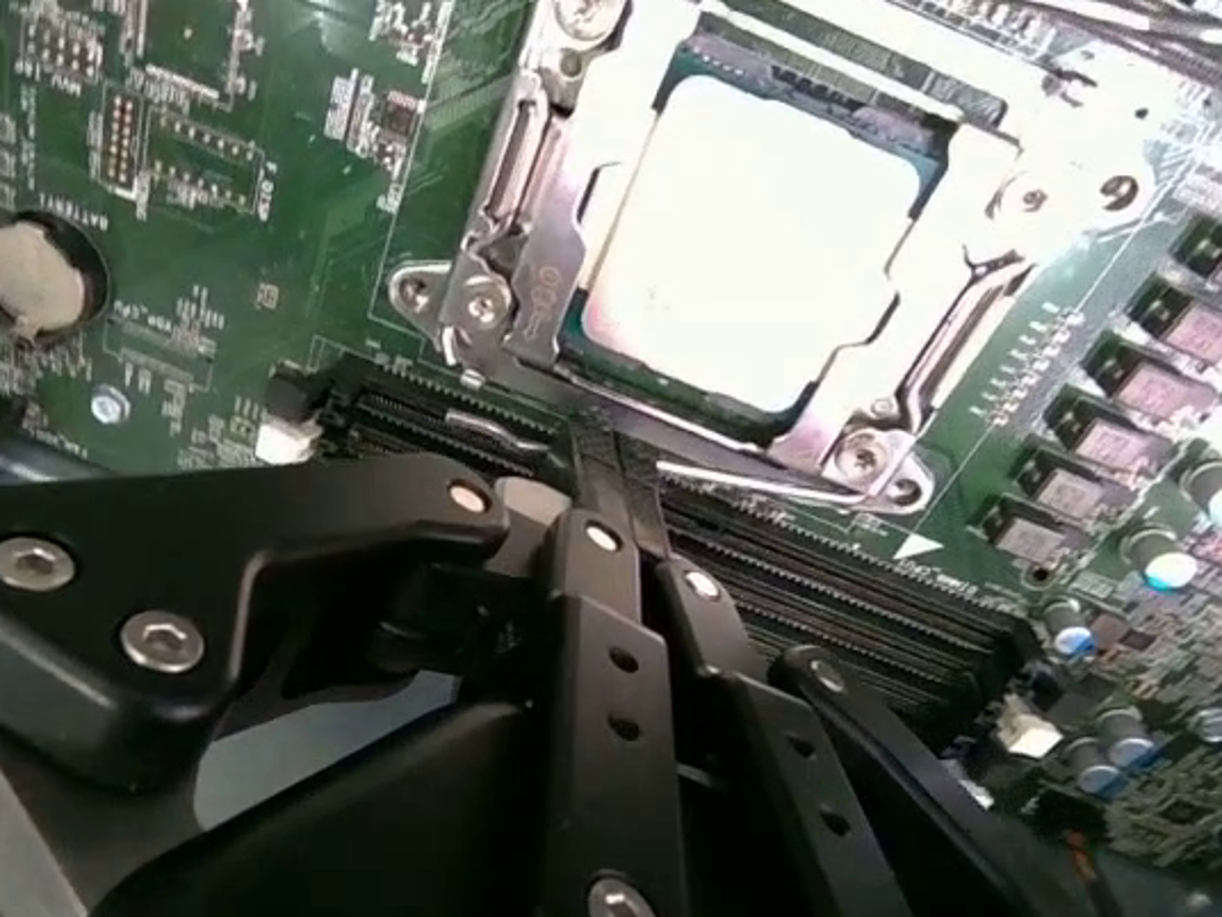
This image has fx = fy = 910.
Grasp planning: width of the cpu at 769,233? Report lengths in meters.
0.044m
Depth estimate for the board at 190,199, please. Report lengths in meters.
0.155m
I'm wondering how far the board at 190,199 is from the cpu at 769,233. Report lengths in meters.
0.097m
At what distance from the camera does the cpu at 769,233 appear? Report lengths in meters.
0.135m
